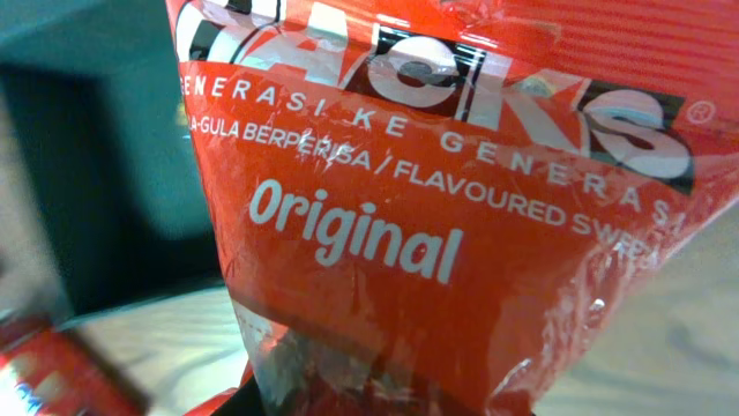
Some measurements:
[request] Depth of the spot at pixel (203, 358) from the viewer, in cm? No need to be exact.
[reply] The camera is 32 cm from the spot at pixel (203, 358).
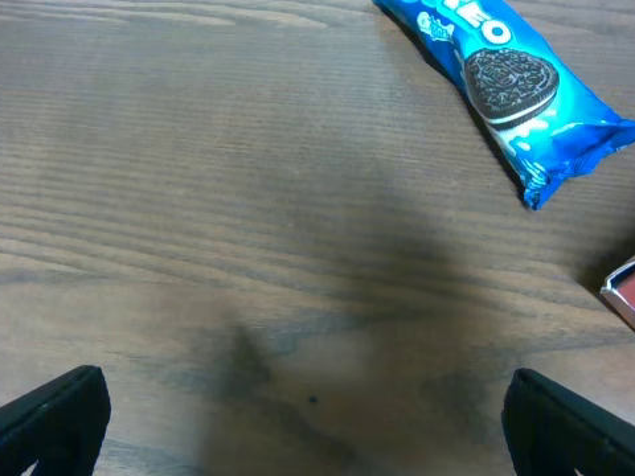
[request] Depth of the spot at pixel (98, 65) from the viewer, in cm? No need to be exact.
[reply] The camera is 26 cm from the spot at pixel (98, 65).
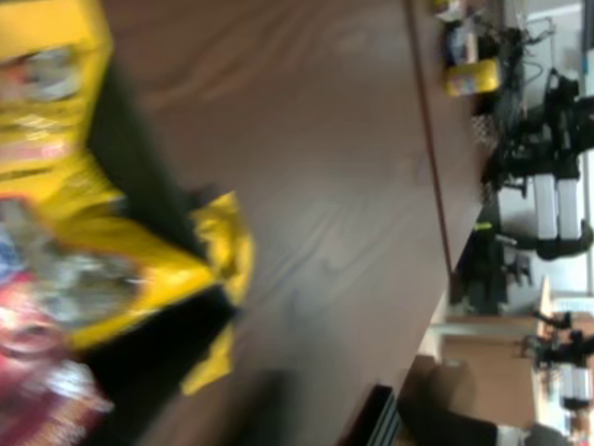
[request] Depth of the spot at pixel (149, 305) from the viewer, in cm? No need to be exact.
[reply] The camera is 21 cm from the spot at pixel (149, 305).
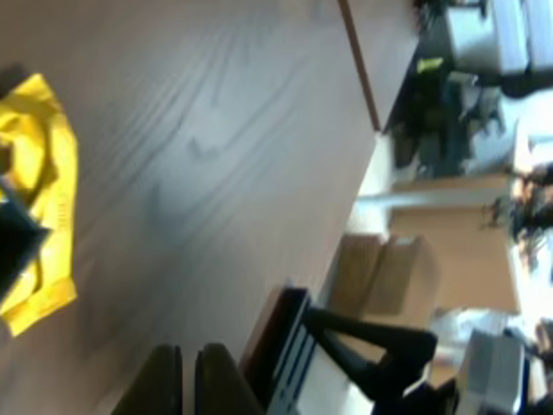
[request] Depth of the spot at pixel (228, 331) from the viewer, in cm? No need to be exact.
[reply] The camera is 49 cm from the spot at pixel (228, 331).
